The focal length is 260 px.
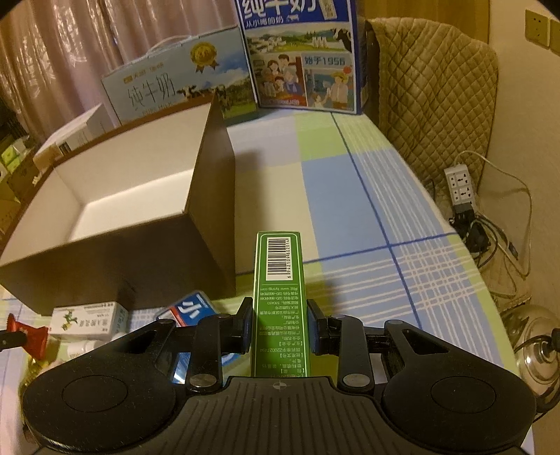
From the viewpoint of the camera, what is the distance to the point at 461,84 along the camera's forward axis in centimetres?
45.6

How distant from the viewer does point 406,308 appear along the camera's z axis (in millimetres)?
214

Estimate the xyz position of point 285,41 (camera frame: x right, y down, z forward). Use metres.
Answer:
(0.010, -0.369, 0.378)

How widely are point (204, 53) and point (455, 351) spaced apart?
50.9cm

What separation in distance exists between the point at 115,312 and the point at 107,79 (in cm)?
41.9

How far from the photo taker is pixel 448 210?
2.188ft

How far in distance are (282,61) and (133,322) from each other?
0.496m

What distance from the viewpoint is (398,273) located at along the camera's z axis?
23.9 centimetres

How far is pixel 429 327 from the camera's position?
0.647 ft

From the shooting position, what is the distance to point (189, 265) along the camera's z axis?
204 millimetres

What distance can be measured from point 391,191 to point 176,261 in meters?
0.263

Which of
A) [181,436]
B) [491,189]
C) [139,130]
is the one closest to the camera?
[181,436]

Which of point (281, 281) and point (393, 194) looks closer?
point (281, 281)

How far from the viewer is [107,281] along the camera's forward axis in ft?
0.688

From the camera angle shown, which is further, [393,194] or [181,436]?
[393,194]

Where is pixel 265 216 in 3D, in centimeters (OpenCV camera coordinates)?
(-1.7, -3.1, 31.5)

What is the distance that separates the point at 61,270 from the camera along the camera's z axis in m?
0.189

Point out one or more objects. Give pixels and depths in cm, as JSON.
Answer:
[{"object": "barcode", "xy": [279, 259], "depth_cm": 14.8}]
